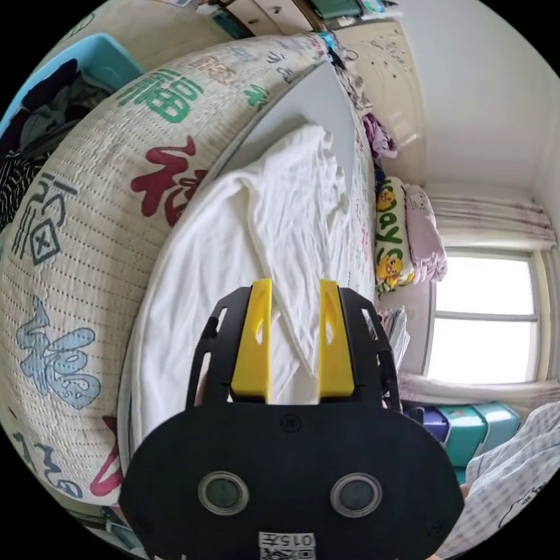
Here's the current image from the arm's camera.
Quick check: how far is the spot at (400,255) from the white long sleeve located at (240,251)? 121.0 centimeters
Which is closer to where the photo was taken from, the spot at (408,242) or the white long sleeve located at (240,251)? the white long sleeve located at (240,251)
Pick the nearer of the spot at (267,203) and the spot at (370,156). the spot at (267,203)
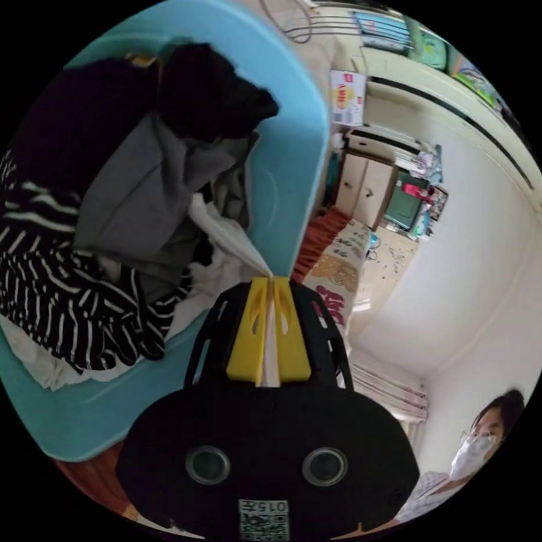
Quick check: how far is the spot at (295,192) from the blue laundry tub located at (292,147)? 7.4 centimeters
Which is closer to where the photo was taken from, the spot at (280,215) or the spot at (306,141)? the spot at (306,141)
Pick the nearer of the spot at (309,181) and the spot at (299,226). the spot at (309,181)
